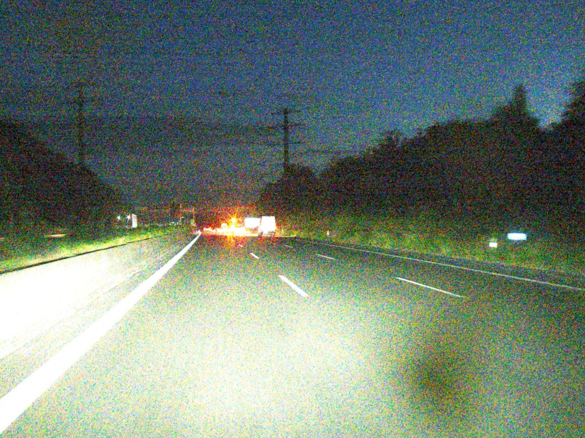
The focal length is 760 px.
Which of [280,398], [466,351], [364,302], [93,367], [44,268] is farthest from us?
[364,302]

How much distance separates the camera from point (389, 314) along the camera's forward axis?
13256 mm

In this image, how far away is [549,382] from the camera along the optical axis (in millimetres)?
7766

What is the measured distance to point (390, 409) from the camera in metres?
6.40

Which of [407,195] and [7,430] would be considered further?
[407,195]

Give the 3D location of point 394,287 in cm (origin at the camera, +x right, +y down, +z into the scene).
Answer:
(245, 160, 1871)

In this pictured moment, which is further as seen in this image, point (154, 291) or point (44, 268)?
point (154, 291)

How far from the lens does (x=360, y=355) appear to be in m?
9.04

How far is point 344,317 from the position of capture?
42.0ft

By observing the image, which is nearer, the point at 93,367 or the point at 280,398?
the point at 280,398

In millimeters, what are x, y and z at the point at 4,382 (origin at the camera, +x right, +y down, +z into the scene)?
(-2745, 1493, 7103)

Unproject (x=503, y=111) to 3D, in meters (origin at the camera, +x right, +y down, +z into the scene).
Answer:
(15.51, -7.59, 57.42)

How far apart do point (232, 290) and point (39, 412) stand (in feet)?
37.7

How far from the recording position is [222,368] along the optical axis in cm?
805

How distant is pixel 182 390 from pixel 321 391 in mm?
1285

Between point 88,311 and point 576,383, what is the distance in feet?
27.0

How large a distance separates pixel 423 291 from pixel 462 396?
11087 millimetres

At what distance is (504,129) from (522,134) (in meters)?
4.25

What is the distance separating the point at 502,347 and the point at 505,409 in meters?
3.55

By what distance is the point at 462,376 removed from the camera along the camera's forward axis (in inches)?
311

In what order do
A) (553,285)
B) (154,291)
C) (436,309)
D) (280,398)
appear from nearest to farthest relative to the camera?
(280,398) < (436,309) < (154,291) < (553,285)

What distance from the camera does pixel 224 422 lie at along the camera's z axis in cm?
577

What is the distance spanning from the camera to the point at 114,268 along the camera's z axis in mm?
21158
